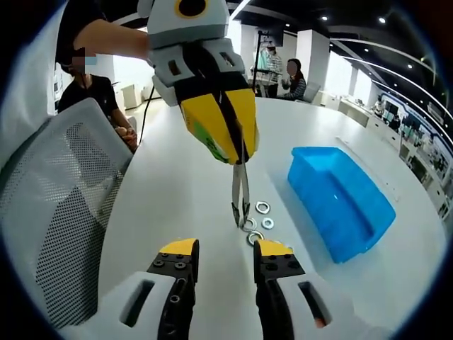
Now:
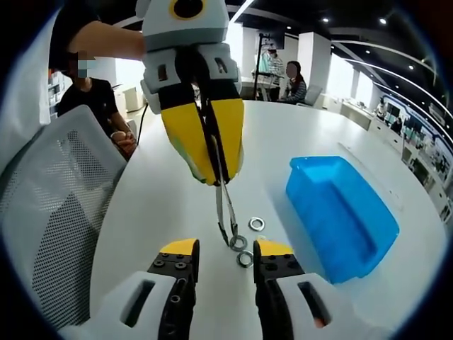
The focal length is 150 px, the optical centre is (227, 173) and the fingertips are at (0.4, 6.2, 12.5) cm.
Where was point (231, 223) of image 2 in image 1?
[243, 203]
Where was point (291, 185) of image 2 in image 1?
[293, 173]
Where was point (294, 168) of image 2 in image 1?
[296, 157]
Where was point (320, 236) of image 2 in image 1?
[321, 219]
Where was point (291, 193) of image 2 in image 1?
[293, 181]
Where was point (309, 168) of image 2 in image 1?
[310, 156]
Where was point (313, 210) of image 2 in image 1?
[314, 196]
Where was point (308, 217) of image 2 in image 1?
[309, 201]
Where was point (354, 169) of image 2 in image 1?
[351, 160]
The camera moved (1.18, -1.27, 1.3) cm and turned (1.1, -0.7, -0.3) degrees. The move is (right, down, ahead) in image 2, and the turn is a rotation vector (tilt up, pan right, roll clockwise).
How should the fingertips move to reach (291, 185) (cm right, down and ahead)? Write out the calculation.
Match in image 1: (293, 173)
Lens distortion: small
Corrected for the turn = (293, 173) rotated by (-1.1, 0.7, 0.3) degrees = (295, 176)
Disparity in y = 176 − 185 = -9 px, too small to triangulate
Estimated depth ≈ 18.8 cm
Right of the camera ≈ 8.7 cm
Down from the camera ≈ 1.7 cm
Offset = (right, down, depth) − fingertips = (8.7, 1.7, 18.8) − (0.4, 6.2, 12.5) = (8.3, -4.5, 6.3) cm
Is that point where the fingertips would close? no
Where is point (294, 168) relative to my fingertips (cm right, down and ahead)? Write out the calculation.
Match in image 1: (296, 157)
Lens distortion: small
Corrected for the turn = (296, 157) rotated by (-1.1, 0.7, 0.3) degrees = (298, 160)
Disparity in y = 160 − 168 = -8 px, too small to triangulate
Estimated depth ≈ 17.4 cm
Right of the camera ≈ 8.4 cm
Down from the camera ≈ -0.5 cm
Offset = (right, down, depth) − fingertips = (8.4, -0.5, 17.4) − (0.4, 6.2, 12.5) = (8.0, -6.7, 4.9) cm
Is that point where the fingertips would close? no
